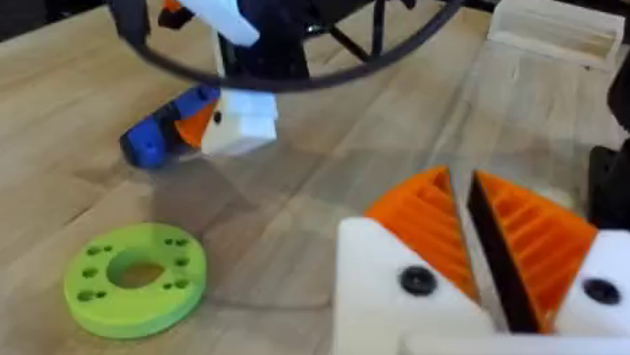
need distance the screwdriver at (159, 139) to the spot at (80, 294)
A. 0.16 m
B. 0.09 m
A
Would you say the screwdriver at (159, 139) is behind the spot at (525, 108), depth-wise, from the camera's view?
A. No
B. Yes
A
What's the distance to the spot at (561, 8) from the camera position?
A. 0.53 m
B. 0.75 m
B
